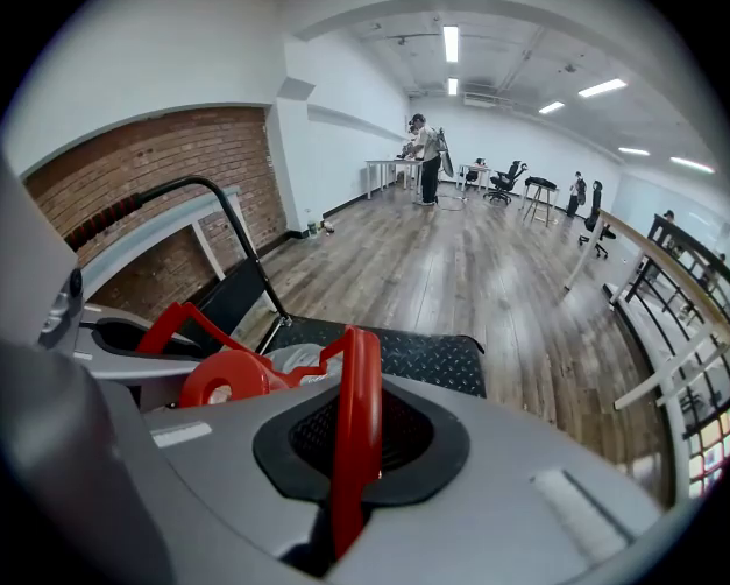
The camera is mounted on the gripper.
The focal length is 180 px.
- Can you tell if the surface at (501, 198) is closer to the camera than the surface at (261, 198)?
= No.
- What's the additional depth of the surface at (403, 244) compared with the surface at (395, 337) (m)? Leave out the unit.
= 0.96
- Give me the range from the camera to the surface at (468, 280). Report lengths in m. Leave out the unit.
= 1.18
- Which one is closer up, the surface at (342, 178) or the surface at (490, 322)?
= surface at (490, 322)
